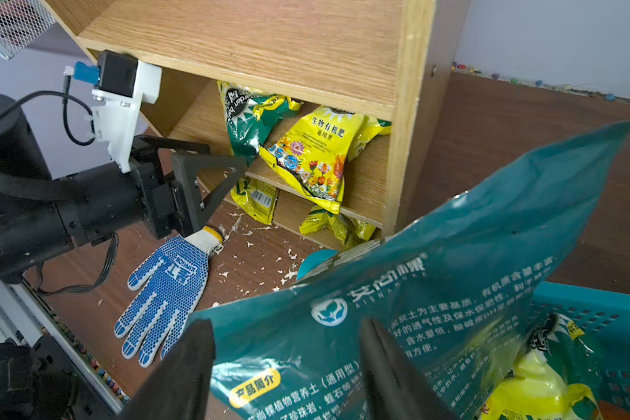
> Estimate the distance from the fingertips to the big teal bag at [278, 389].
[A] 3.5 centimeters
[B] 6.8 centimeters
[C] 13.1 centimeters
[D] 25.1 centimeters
B
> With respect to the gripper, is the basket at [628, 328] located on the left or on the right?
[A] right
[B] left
A
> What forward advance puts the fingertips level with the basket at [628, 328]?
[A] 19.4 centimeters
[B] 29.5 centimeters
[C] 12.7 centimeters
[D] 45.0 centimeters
C
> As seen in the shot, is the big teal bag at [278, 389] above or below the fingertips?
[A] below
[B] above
A
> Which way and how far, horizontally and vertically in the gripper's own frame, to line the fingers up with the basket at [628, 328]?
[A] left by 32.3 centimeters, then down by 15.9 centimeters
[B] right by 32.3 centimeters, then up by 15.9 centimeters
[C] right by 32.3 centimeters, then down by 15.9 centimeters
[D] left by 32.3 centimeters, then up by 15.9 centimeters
C
